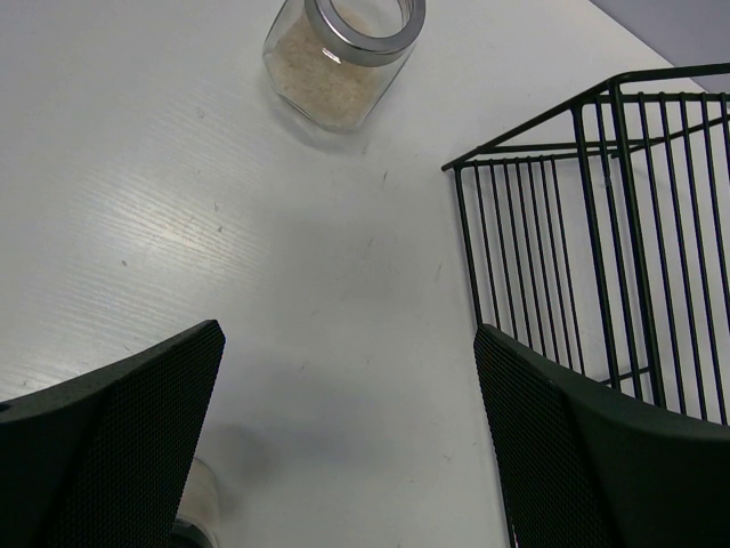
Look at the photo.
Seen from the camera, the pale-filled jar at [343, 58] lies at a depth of 10 in.
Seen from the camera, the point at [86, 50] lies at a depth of 11 in.
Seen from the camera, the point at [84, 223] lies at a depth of 11 in.
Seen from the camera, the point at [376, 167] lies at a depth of 14 in.
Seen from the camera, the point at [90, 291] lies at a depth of 11 in.
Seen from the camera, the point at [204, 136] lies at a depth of 12 in.
